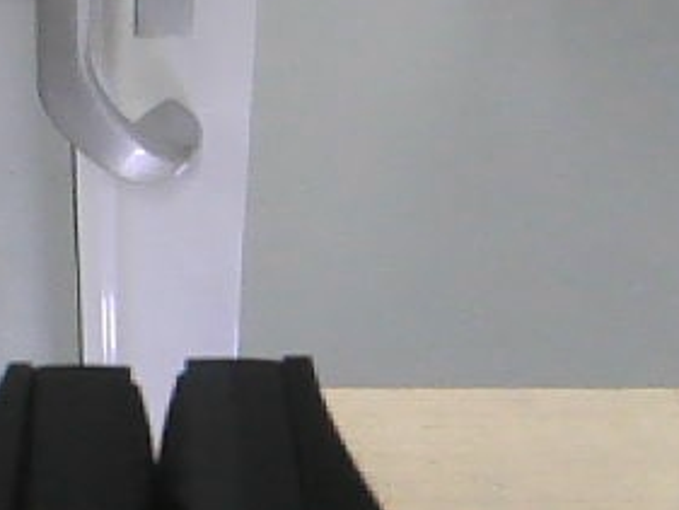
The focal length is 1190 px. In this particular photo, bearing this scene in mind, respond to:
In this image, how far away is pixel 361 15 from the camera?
2.222 m

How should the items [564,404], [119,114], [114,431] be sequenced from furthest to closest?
1. [564,404]
2. [119,114]
3. [114,431]

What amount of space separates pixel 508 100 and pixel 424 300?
21.47 inches

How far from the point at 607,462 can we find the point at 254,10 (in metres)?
1.034

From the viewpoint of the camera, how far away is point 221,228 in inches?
21.30

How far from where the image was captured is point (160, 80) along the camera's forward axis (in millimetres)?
493

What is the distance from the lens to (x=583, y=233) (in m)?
1.771

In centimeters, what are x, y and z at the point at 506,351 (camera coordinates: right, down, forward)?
(20.4, 11.9, 156.6)

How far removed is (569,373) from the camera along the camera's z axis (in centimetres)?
155.3

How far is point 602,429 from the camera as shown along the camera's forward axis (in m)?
1.456

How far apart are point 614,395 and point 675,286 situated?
0.266 meters

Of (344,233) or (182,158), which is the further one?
(344,233)

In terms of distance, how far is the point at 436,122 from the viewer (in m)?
1.962

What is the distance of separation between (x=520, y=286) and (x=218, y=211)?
117.0cm

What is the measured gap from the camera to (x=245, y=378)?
108 mm

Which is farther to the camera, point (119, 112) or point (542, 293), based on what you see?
point (542, 293)

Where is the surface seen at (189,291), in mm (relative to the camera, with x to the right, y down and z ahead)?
(-70, 18, 562)

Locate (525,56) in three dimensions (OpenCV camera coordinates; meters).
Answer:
(0.324, -0.349, 2.151)

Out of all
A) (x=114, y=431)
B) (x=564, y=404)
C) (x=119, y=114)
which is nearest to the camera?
(x=114, y=431)

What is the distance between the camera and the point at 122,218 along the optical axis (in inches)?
20.85

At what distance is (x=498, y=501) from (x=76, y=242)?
896 mm

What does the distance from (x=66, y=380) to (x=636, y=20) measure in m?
2.306
